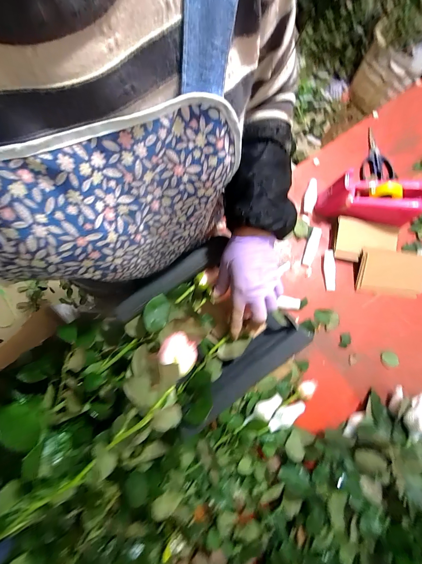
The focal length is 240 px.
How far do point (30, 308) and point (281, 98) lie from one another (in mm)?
1365

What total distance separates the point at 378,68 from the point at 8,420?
2046mm

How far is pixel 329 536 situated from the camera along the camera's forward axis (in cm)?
41.4

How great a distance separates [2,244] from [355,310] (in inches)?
23.87

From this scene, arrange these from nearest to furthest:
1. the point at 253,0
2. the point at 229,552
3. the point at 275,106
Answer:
1. the point at 253,0
2. the point at 275,106
3. the point at 229,552

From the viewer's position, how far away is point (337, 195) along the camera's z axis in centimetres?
51.9

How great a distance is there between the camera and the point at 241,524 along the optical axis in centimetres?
44.7

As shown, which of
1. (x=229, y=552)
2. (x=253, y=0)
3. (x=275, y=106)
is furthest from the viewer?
(x=229, y=552)

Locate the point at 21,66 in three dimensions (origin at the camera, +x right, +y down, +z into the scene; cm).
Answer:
(-10.5, -11.9, 13.2)

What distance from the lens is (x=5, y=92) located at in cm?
13.7

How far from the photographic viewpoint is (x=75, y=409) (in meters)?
0.32

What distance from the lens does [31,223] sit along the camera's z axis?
7.23 inches

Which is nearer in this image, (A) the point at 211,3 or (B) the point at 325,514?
(A) the point at 211,3

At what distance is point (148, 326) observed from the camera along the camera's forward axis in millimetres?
330

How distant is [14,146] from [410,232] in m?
0.74

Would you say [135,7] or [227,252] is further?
[227,252]

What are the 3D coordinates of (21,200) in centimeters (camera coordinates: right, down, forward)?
(-13.7, -5.8, 17.2)

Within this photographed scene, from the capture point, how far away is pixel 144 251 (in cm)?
29.2

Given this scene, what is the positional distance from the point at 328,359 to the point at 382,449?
17.1cm

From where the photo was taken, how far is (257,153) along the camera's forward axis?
0.31 meters

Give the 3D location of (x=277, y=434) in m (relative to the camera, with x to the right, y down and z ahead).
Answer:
(0.134, 0.308, 0.482)

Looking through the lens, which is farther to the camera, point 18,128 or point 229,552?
point 229,552

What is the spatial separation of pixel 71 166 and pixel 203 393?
0.31 meters
